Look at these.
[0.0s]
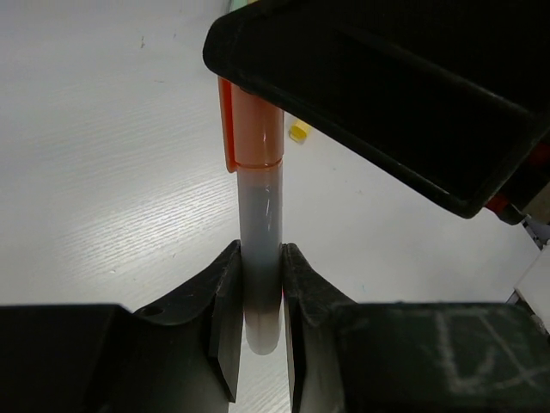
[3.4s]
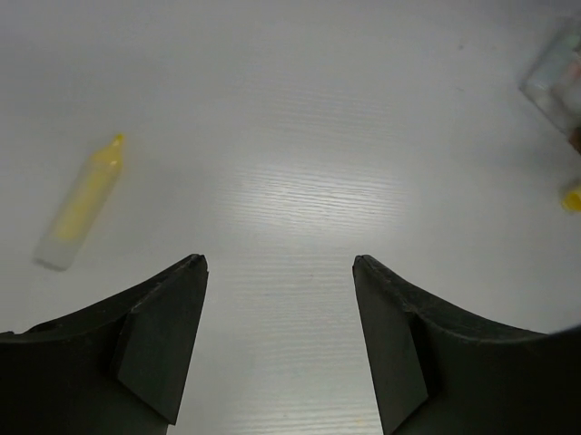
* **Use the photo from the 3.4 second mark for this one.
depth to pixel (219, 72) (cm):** 30
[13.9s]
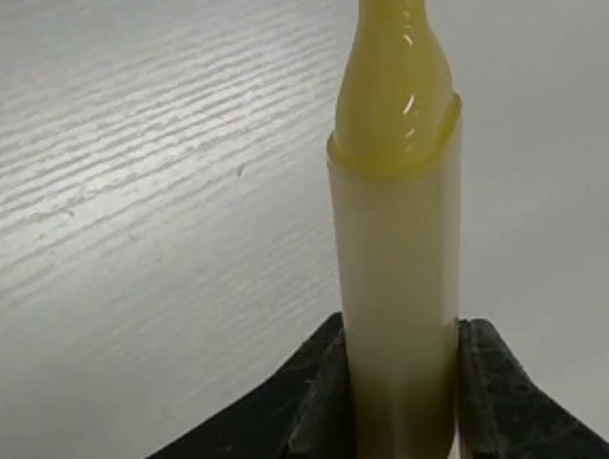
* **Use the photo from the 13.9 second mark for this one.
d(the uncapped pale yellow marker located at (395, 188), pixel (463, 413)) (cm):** 3
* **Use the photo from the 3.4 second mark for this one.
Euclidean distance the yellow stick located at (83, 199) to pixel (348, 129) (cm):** 22
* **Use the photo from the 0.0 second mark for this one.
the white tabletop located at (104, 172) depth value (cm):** 30
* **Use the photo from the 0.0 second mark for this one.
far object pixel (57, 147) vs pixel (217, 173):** pixel (217, 173)
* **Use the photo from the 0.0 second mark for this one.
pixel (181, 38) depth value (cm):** 40
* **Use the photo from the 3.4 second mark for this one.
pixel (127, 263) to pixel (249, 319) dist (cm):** 10
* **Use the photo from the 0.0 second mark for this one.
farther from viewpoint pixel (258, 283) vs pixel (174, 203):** pixel (174, 203)
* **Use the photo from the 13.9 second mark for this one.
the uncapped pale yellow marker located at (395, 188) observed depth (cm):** 9
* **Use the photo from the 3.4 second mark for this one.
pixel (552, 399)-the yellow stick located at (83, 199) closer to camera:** pixel (552, 399)
